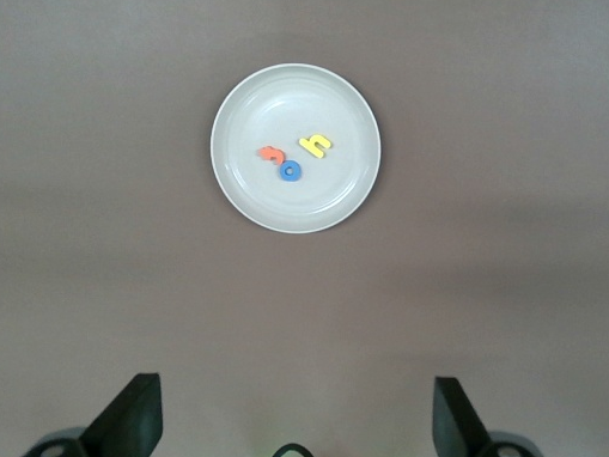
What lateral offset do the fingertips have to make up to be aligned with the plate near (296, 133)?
left: 1.1 inches
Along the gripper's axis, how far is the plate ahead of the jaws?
~16.0 inches
